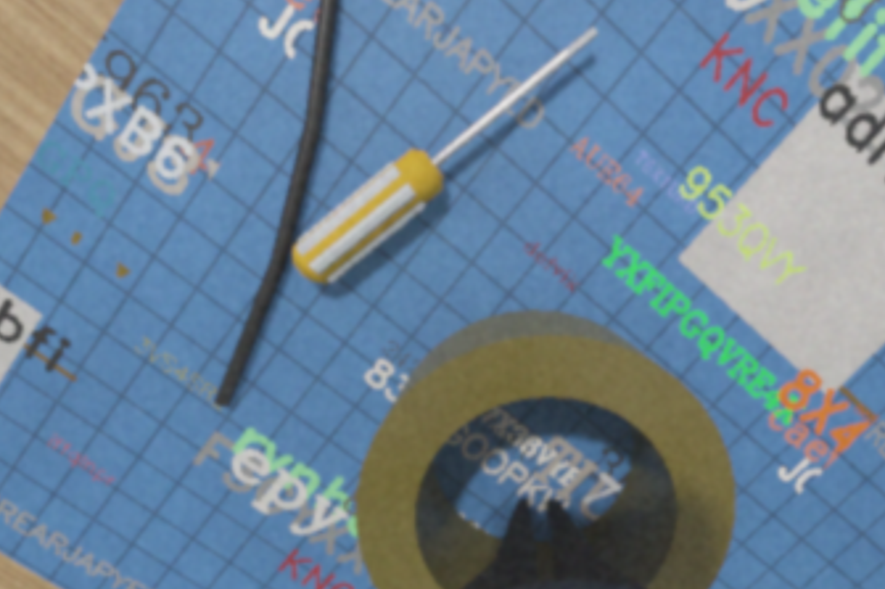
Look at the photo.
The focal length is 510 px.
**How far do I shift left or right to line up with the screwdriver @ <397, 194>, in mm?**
left: 44 millimetres

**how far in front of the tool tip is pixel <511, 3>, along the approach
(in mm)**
roughly 28 millimetres

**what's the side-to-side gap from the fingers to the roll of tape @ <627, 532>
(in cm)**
right: 3.2 centimetres

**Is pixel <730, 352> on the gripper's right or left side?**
right

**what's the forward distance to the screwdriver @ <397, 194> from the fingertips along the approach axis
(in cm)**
roughly 1.1 centimetres

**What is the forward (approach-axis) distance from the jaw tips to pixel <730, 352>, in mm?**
roughly 30 millimetres

